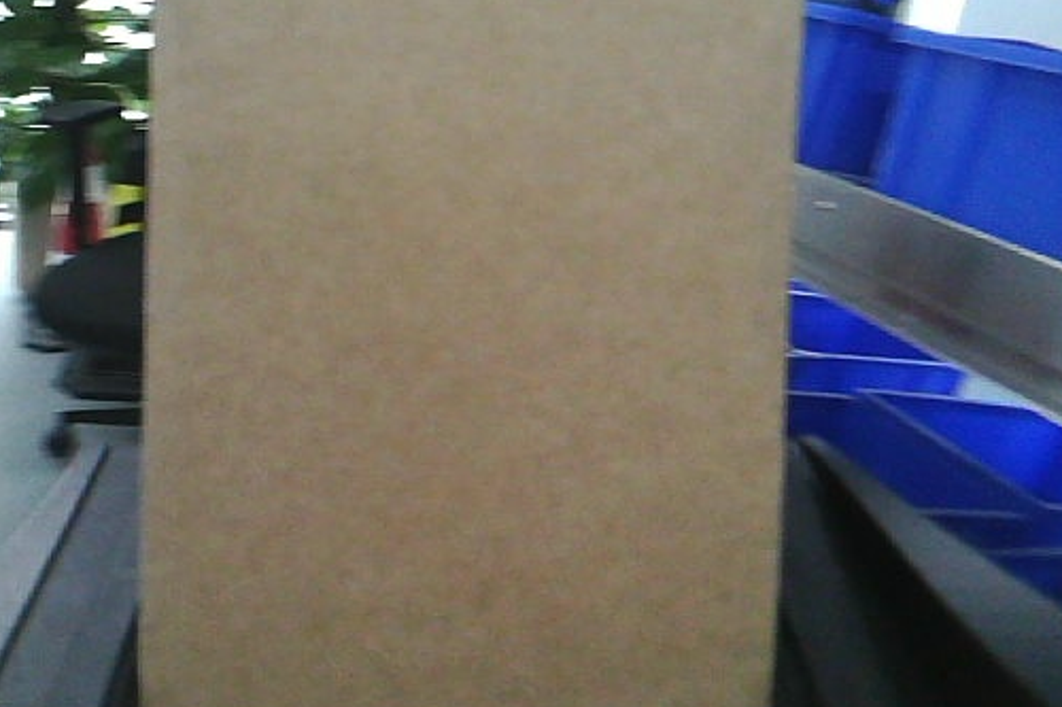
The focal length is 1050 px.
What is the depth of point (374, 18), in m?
0.08
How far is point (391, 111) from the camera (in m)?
0.08
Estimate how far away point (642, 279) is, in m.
0.08
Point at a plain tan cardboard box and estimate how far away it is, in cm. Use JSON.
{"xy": [483, 260], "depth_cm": 8.2}
